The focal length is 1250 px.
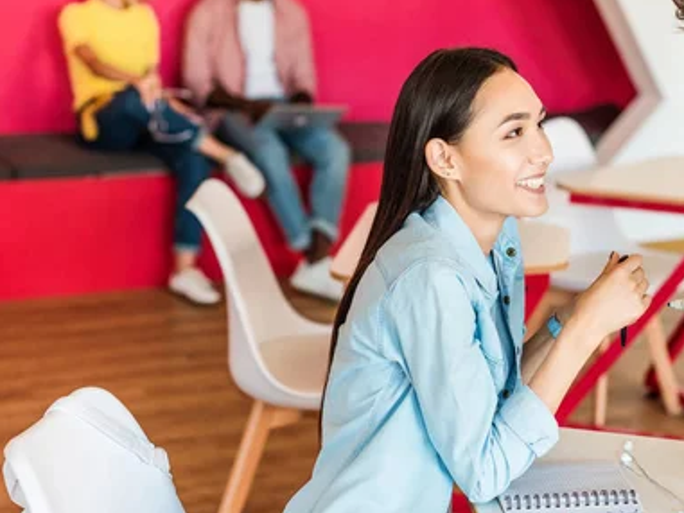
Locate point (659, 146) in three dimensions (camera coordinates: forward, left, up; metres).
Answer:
(5.45, -1.40, 0.49)

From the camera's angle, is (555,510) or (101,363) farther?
(101,363)

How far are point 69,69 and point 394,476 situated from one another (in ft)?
12.3

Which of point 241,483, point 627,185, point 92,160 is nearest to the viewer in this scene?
point 241,483

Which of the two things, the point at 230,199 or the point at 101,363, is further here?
the point at 101,363

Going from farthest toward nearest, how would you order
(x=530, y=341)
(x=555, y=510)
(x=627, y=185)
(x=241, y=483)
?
1. (x=627, y=185)
2. (x=241, y=483)
3. (x=530, y=341)
4. (x=555, y=510)

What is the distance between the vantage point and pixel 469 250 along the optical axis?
173cm

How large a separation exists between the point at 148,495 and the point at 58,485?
22 centimetres

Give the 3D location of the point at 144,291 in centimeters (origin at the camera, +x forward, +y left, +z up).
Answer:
(486, 76, -13)

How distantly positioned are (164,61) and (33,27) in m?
0.55

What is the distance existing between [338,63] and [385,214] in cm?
389

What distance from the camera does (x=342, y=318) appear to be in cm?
183

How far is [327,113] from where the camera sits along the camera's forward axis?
4.85m

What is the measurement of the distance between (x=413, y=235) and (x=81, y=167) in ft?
10.4

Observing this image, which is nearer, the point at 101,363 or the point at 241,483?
the point at 241,483

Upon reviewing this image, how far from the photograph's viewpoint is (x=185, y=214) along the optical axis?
4.75 metres

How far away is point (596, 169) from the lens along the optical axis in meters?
3.76

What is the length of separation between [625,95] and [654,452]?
181 inches

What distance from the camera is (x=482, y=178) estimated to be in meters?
1.79

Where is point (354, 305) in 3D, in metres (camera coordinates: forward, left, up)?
(1.67, -0.02, -0.07)

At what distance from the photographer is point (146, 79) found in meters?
4.77

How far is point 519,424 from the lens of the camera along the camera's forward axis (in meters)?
1.57

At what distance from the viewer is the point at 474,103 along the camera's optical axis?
1782 mm
